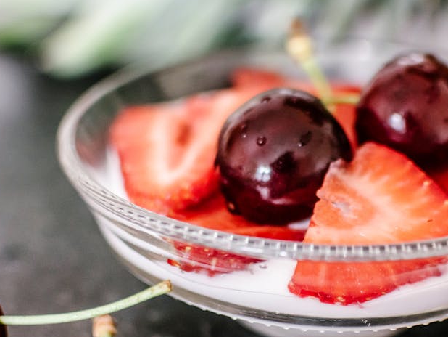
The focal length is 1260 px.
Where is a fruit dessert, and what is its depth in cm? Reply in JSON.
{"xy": [335, 167], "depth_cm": 24.1}
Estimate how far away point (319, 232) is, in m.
0.233
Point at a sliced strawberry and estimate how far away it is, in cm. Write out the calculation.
Pixel: (377, 220)
Edge pixels: (293, 292), (430, 179)
Apparent size = √((430 - 293)² + (292 - 179)²) = 178 px
Real size ≈ 3.3 cm
Depth = focal length × real size / apparent size = 1260 × 3.3 / 178 = 23.4 cm
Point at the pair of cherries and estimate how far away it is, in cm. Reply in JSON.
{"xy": [313, 137], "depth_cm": 23.9}
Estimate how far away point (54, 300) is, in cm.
27.7
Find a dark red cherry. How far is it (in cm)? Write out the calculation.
Pixel: (278, 155)
Edge pixels: (240, 213), (313, 96)
Apparent size = √((313 - 240)² + (213 - 96)²) = 138 px
Real size ≈ 2.6 cm
Depth = focal length × real size / apparent size = 1260 × 2.6 / 138 = 23.7 cm
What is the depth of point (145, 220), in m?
0.230
